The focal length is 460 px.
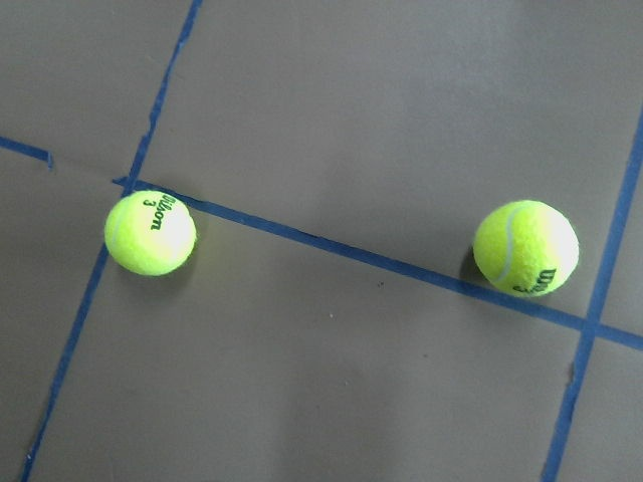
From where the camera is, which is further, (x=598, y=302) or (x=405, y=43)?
(x=405, y=43)

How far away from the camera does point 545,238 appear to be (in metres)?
0.303

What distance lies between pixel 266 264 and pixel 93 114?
8.80 inches

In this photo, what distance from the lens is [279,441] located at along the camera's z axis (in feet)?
1.241

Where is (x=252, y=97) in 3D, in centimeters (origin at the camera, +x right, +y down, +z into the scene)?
(-6.3, -12.8, 41.8)

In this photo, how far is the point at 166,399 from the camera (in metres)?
0.396

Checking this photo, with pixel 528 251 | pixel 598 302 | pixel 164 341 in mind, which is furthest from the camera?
pixel 164 341

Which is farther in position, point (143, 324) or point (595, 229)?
point (143, 324)

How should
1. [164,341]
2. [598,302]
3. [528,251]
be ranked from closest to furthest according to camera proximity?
[528,251]
[598,302]
[164,341]

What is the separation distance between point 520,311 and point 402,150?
161 millimetres

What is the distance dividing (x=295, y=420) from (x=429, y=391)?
0.362 ft

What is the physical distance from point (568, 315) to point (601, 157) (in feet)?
0.423

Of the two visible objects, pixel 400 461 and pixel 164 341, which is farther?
pixel 164 341

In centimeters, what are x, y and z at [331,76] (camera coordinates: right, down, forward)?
(0.7, -14.4, 41.0)

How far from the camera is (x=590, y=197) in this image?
1.200 ft

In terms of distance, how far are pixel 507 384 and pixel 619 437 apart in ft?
0.283

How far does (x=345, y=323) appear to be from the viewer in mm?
382

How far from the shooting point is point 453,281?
14.70 inches

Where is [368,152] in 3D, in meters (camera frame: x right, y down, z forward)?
(0.039, -0.075, 0.396)

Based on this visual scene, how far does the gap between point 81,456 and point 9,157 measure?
28.8cm

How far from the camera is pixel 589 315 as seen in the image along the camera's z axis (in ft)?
1.166

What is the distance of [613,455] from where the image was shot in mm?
342

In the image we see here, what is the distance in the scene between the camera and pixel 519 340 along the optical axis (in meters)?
0.361
